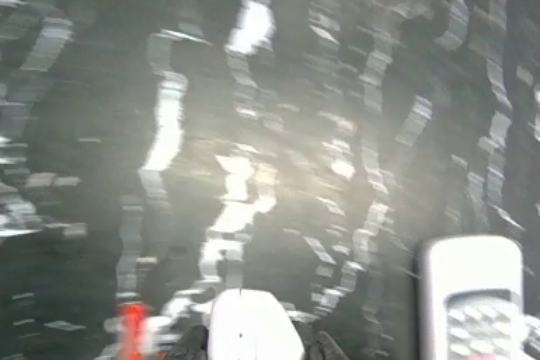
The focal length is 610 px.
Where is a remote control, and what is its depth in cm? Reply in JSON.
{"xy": [471, 265], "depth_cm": 32.6}
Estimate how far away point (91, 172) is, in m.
0.293
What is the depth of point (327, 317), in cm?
32.7
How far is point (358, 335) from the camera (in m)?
0.332
